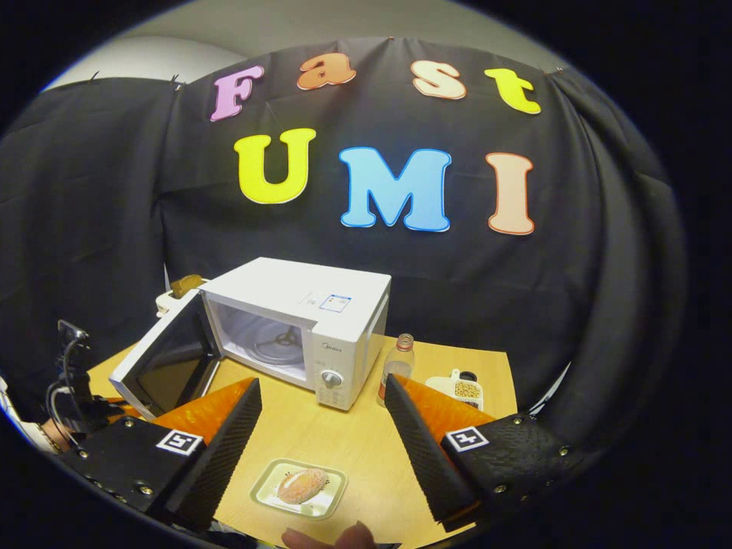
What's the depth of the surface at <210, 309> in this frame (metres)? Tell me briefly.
0.490 m, roughly.
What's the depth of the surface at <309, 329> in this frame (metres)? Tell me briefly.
0.386 m, roughly.
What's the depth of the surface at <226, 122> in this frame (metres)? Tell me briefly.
0.670 m, roughly.
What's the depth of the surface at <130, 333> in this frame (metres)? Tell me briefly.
0.806 m, roughly.
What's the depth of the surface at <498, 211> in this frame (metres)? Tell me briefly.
0.613 m, roughly.
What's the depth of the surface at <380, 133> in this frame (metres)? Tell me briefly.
0.621 m, roughly.
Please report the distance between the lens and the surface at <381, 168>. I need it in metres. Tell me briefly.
0.651 m, roughly.
